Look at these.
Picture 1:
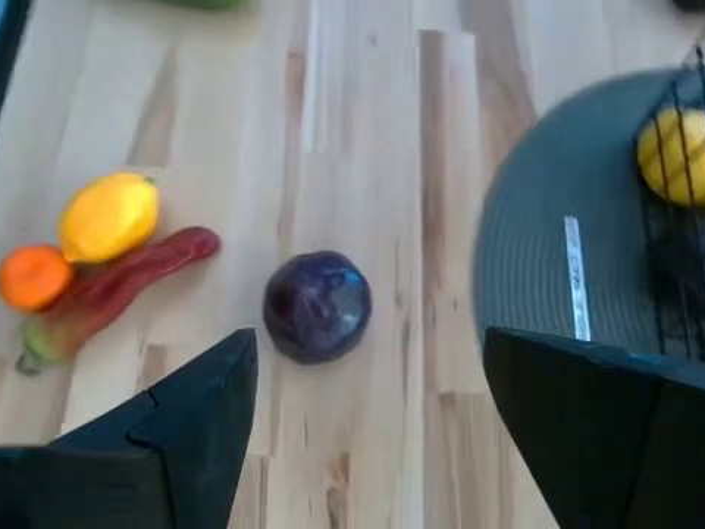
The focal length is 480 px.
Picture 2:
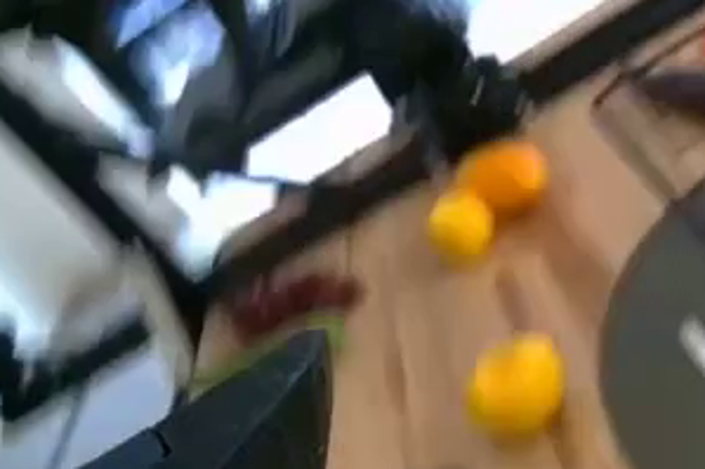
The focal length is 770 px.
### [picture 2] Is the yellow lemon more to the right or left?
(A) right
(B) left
A

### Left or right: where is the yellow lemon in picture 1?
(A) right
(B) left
B

